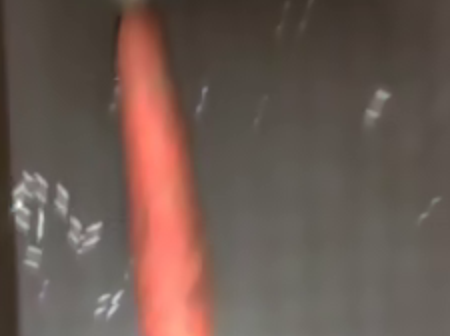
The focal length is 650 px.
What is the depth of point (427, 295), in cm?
28.4
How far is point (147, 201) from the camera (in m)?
0.24
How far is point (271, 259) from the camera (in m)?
0.27
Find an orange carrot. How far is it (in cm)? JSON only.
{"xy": [161, 205], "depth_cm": 24.1}
